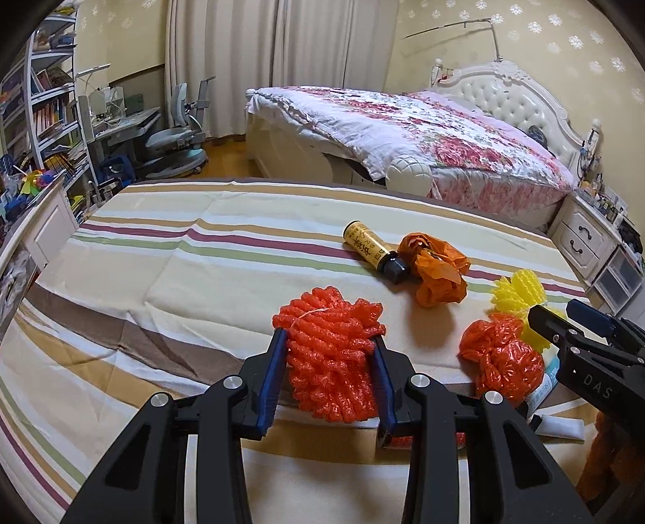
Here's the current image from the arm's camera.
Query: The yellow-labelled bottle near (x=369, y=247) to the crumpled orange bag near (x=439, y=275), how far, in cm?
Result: 7.5 cm.
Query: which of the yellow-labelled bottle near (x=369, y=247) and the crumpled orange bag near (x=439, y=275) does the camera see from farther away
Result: The yellow-labelled bottle.
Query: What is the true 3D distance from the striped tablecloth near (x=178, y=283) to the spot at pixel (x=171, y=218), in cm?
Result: 12.0 cm.
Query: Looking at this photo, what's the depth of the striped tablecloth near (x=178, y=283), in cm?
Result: 19.2 cm.
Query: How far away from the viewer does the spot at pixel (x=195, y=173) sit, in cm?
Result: 178.5 cm.
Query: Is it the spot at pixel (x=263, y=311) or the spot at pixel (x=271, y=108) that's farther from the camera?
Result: The spot at pixel (x=271, y=108).
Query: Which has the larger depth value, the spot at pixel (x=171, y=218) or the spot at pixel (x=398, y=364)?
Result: The spot at pixel (x=171, y=218).
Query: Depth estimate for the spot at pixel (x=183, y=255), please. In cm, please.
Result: 21.7 cm.
